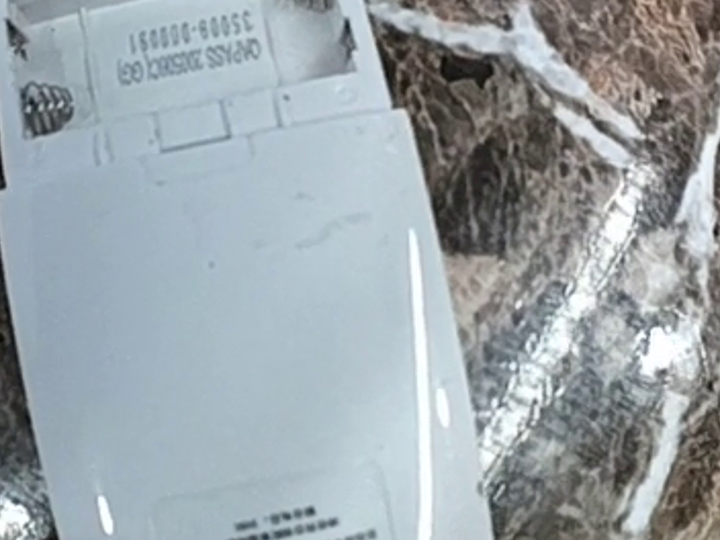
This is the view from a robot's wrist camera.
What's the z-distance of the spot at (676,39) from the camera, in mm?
112mm

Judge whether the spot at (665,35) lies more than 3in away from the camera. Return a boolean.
true

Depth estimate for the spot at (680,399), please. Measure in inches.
4.3in

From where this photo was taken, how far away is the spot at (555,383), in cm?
10.5cm

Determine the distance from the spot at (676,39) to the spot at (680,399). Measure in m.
0.061m

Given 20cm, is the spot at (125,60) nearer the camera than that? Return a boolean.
true

